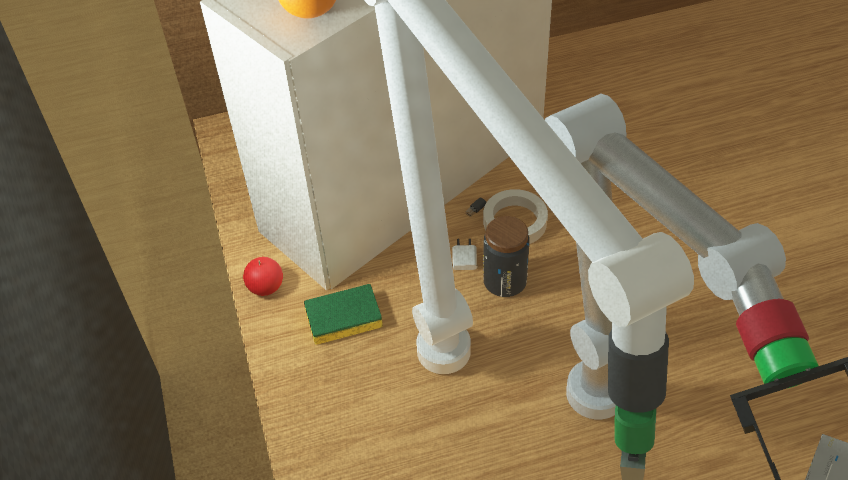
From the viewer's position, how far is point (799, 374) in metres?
1.045

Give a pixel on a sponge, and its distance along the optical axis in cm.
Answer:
[343, 314], 153.6 cm

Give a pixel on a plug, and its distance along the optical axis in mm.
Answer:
(464, 256), 1618 mm

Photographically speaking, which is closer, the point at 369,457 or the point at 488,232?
the point at 369,457

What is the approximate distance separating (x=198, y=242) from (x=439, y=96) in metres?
1.384

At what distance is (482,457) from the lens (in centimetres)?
139.9

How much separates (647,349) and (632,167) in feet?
0.999

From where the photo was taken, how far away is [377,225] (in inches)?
62.81

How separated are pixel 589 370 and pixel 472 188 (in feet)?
1.551

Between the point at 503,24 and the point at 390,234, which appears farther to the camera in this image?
the point at 390,234

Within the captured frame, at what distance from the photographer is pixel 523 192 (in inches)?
66.56

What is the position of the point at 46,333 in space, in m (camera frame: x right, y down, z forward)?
(-0.528, 0.131, 1.384)

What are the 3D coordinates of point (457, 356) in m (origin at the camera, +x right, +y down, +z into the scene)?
(0.050, 0.173, 1.468)

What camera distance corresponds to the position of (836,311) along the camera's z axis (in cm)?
153.6

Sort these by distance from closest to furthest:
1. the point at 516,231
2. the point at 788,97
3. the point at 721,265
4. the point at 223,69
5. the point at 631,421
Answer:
the point at 631,421 < the point at 721,265 < the point at 223,69 < the point at 516,231 < the point at 788,97

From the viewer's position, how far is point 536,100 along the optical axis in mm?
1740

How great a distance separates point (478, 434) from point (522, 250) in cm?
28.4

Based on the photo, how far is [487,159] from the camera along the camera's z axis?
173.1 cm

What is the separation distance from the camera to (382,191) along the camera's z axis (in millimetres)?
1551
